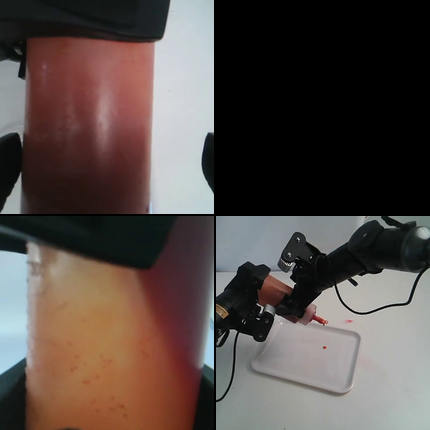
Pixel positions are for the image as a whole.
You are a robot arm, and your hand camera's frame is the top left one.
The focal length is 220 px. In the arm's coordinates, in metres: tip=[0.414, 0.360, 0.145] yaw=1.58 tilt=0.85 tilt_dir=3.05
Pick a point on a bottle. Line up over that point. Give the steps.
Bottle: at (89, 125)
Where the gripper would land: (111, 160)
Offset right in the picture: about -0.015 m
Offset up in the picture: about 0.003 m
Picture right, in the arm's axes = (cos(yaw), sin(yaw)) = (cos(1.58), sin(1.58)) = (-0.009, 1.000)
Picture up, in the arm's axes = (-sin(yaw), cos(yaw)) = (-1.000, -0.009)
Move = offset right * picture right + offset up * picture up = -0.015 * (-0.009, 1.000) + 0.003 * (-1.000, -0.009) = (-0.003, -0.015) m
Goal = tip + move = (0.414, 0.360) + (-0.003, -0.015) = (0.411, 0.345) m
Length of the move = sqrt((-0.003)^2 + (-0.015)^2) = 0.015 m
Lined up to begin with (within 0.02 m)? 0.015 < 0.02, so yes
